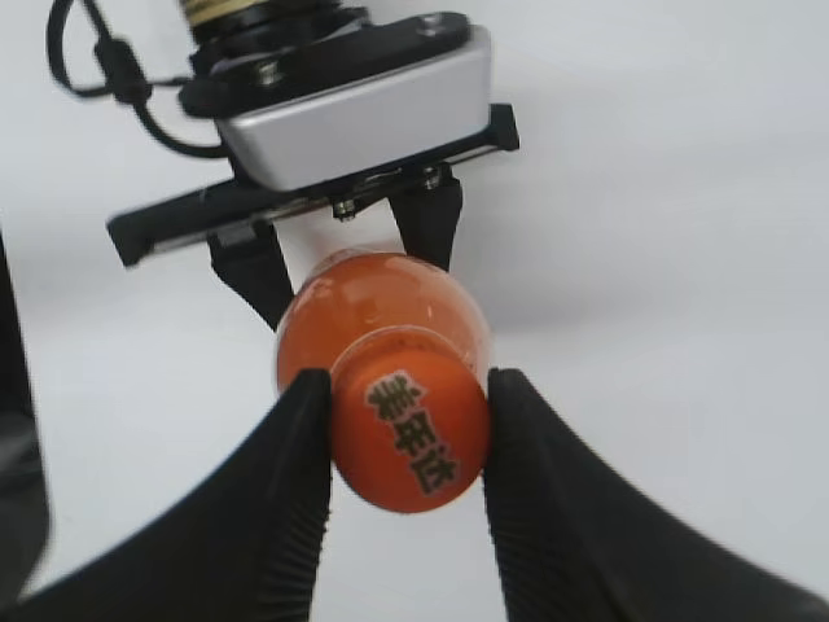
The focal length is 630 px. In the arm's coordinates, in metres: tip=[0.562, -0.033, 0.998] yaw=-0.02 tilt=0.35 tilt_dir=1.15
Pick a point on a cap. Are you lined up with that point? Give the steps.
Cap: pixel (411, 439)
Where the gripper would land: (411, 420)
Gap right in the picture ~ -0.002 m
Gap up in the picture ~ 0.000 m
Picture right, in the arm's axes = (cos(yaw), sin(yaw)) = (cos(-0.02), sin(-0.02)) = (1.000, -0.020)
Picture up, in the arm's axes = (-sin(yaw), cos(yaw)) = (0.020, 1.000)
Move = gap right * picture right + gap up * picture up = -0.002 * (1.000, -0.020) + 0.000 * (0.020, 1.000) = (-0.002, 0.000) m
New position = tip + move = (0.562, -0.033) + (-0.002, 0.000) = (0.560, -0.033) m
Distance to move = sqrt((-0.002)**2 + 0.000**2) = 0.002 m
Lined up (within 0.02 m)? 0.002 < 0.02, so yes
